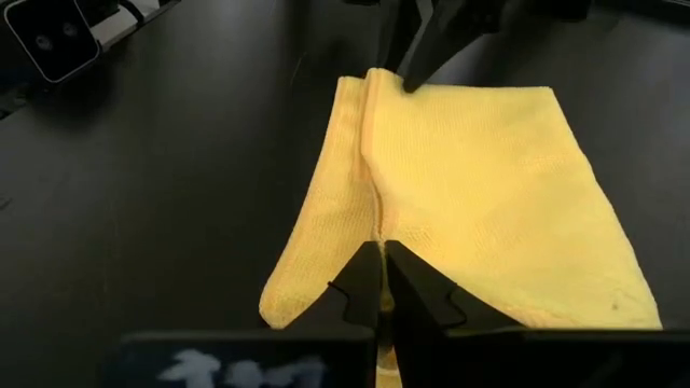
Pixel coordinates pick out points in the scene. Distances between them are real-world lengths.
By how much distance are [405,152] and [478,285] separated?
2.99 inches

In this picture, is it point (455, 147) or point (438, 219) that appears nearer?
point (438, 219)

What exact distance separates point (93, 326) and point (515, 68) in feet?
1.12

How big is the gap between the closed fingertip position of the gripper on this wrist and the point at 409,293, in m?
0.03

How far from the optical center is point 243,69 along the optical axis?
9.68 inches

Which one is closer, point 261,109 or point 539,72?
point 261,109

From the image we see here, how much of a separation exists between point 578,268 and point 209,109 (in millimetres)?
213

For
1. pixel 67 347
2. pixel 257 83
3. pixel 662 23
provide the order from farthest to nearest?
pixel 662 23 → pixel 257 83 → pixel 67 347

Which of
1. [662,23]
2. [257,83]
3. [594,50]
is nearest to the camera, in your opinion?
[257,83]

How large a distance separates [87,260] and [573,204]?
0.22 meters

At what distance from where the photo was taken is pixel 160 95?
21.7cm

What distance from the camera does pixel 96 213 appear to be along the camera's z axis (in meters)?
0.16

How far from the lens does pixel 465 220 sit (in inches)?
6.38

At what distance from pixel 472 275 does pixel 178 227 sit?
13.2 cm

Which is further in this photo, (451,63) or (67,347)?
(451,63)

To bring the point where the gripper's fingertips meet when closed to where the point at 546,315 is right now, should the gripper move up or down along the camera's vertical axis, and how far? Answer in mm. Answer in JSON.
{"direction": "down", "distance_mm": 27}

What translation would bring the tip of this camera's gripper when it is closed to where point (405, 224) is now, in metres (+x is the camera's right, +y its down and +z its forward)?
(0.015, -0.006, 0.042)

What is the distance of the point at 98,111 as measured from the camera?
0.20 m

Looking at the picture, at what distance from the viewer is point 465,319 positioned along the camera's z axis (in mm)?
60

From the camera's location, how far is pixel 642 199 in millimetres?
221

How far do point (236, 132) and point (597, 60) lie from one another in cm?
35.4

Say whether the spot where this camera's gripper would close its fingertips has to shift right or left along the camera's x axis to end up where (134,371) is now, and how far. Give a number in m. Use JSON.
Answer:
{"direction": "left", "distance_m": 0.033}

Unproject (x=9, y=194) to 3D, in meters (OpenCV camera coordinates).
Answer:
(-0.155, -0.001, 0.160)

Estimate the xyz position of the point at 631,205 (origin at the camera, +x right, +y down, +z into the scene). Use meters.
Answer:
(0.177, 0.006, 0.217)

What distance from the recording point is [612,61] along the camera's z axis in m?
0.35

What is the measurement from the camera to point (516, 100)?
0.22 metres

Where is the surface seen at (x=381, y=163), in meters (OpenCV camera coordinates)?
(0.017, -0.016, 0.174)
